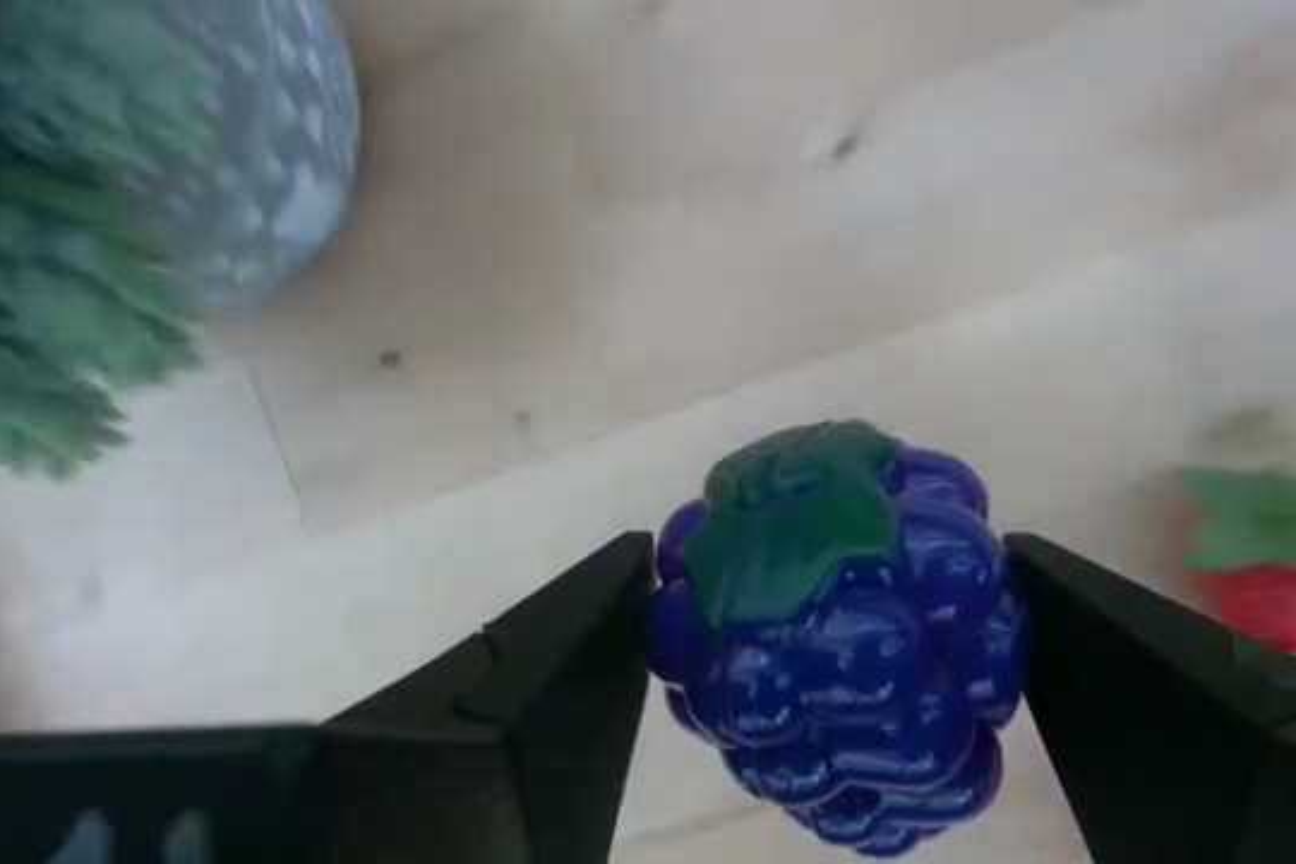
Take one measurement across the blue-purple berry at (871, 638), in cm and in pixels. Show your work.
Real size ≈ 4.2 cm
Edges: (649, 638), (1023, 638)
Size in the image = 1023 - 649 = 374 px
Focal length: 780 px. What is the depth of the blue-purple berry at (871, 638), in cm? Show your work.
Depth = focal length · real size / size in the image = 780 · 4.2 / 374 = 8.8 cm
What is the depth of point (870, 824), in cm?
9.1
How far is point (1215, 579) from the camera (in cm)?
14.1
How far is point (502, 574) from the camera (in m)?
0.179
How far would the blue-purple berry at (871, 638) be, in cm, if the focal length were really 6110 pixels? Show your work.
Depth = focal length · real size / size in the image = 6110 · 4.2 / 374 = 68.6 cm
